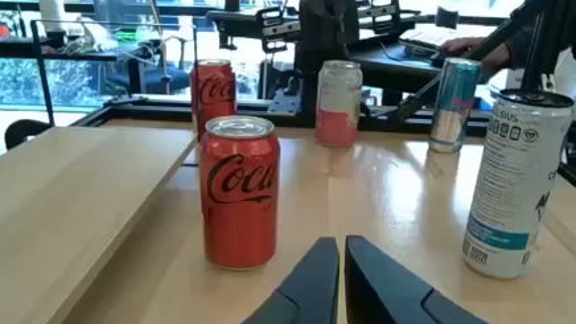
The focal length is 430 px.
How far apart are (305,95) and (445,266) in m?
0.431

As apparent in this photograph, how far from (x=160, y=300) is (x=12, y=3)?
10.921 feet

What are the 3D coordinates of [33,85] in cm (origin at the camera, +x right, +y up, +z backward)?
(-184.8, 55.5, -315.1)

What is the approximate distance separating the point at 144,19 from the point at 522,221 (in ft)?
8.871

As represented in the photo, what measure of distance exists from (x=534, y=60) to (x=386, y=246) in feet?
1.545

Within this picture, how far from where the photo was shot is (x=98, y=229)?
1.131 ft

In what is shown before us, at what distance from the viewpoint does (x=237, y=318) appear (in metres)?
0.315

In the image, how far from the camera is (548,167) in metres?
0.324

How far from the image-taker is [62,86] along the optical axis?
2982 mm

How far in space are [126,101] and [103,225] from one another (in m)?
0.502

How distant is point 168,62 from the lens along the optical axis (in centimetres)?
267.2

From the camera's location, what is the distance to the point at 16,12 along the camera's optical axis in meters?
2.796

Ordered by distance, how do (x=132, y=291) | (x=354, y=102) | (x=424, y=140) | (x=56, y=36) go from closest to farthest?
1. (x=132, y=291)
2. (x=354, y=102)
3. (x=424, y=140)
4. (x=56, y=36)

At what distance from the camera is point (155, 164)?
0.466 m

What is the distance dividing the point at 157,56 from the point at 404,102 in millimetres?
2187

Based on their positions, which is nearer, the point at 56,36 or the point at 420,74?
the point at 420,74

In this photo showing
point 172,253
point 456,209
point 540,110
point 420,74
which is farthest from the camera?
point 420,74

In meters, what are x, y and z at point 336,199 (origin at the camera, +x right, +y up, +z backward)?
(0.057, -0.044, -0.500)

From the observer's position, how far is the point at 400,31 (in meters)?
0.566

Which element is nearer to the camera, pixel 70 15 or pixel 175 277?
pixel 175 277

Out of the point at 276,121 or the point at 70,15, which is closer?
the point at 276,121

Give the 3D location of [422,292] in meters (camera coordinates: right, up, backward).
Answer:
(0.023, -0.022, -0.071)

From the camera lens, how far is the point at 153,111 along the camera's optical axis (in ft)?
2.492
